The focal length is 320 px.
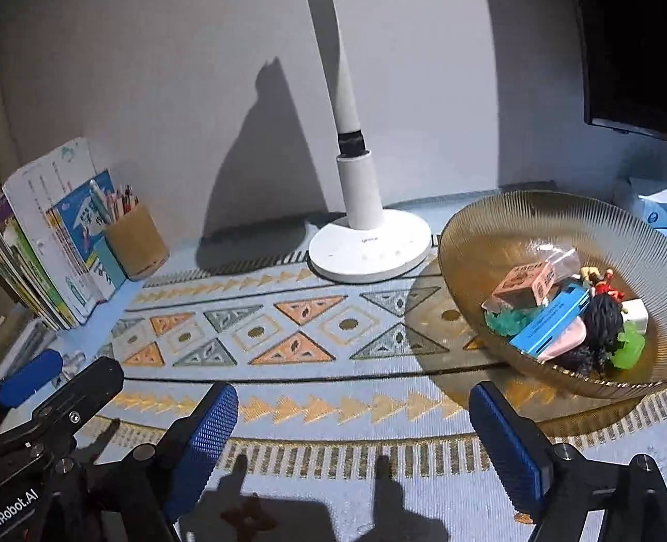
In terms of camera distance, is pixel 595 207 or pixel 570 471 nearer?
pixel 570 471

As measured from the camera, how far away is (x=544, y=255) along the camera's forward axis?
28.1 cm

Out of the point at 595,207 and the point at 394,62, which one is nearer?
the point at 595,207

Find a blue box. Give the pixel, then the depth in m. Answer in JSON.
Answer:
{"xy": [552, 322], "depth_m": 0.188}

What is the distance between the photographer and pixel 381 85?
1.224 ft

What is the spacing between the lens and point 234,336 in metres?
0.327

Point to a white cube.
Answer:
(637, 314)

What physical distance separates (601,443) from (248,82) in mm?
558

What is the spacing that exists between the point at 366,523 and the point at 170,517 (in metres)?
0.151

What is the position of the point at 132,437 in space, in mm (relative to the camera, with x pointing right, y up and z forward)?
(-200, -157, 235)

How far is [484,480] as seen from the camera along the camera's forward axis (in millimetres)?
155

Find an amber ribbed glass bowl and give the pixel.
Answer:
(529, 221)

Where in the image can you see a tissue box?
[663,206]

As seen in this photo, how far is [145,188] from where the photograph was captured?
500 mm

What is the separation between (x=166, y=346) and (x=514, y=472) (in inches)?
14.65

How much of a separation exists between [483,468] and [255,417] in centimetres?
18.0

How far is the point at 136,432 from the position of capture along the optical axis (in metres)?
0.240

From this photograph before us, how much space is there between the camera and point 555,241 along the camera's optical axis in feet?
1.017

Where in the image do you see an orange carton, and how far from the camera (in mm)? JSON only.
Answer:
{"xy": [526, 283], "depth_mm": 214}

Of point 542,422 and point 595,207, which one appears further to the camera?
point 595,207

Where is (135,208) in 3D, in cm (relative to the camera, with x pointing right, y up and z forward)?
(-34.1, 11.4, 46.7)

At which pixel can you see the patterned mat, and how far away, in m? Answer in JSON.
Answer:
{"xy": [296, 325], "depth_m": 0.321}

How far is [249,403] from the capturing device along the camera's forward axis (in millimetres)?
250
